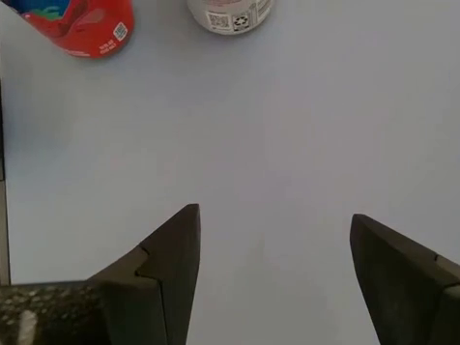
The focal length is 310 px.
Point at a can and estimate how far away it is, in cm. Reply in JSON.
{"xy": [228, 17], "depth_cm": 21.2}
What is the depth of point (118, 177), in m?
0.24
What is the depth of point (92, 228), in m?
0.24
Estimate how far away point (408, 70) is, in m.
0.25
